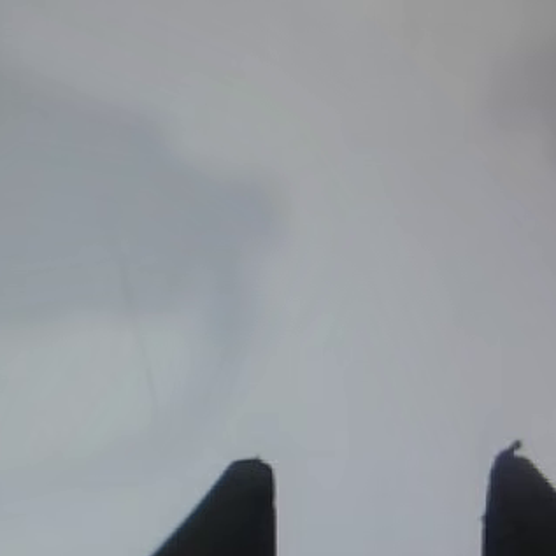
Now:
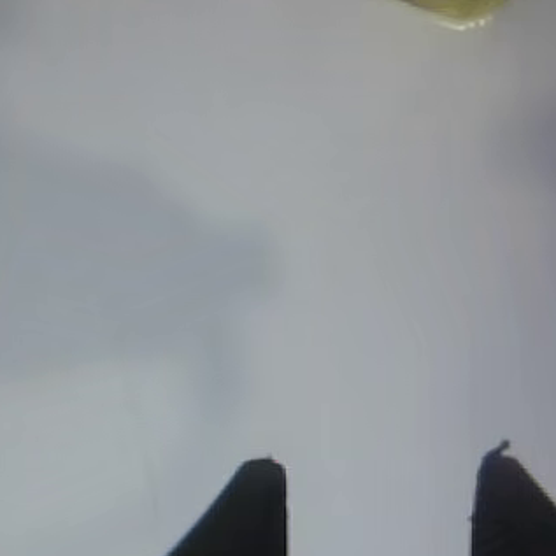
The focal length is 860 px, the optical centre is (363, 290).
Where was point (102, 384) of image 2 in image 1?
[98, 291]
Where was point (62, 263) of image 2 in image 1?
[53, 165]
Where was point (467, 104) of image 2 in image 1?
out of view
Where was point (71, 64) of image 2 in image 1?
out of view
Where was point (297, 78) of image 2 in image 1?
out of view
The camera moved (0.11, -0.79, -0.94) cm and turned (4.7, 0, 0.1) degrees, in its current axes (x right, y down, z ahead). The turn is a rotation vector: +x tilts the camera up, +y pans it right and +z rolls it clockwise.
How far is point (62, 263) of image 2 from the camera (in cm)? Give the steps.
Same point in image 1: (53, 165)
Lens distortion: small
Corrected for the turn = (53, 165) rotated by (-4.7, 0, -0.1) degrees = (55, 237)
Shift in y = 237 - 263 = -26 px
Pixels from centre = 237 - 290 = -53 px
Depth = (focal length × move down - pixels from centre × move ahead) / shift = (860 × (-0.79) - (-53) × (-0.94)) / (-26) = (-679.4 - 49.82) / (-26) = -729.22 / (-26) = 28.0 cm
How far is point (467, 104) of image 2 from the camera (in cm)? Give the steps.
Same point in image 1: out of view, so can't triangulate
Depth ≈ 30.2 cm
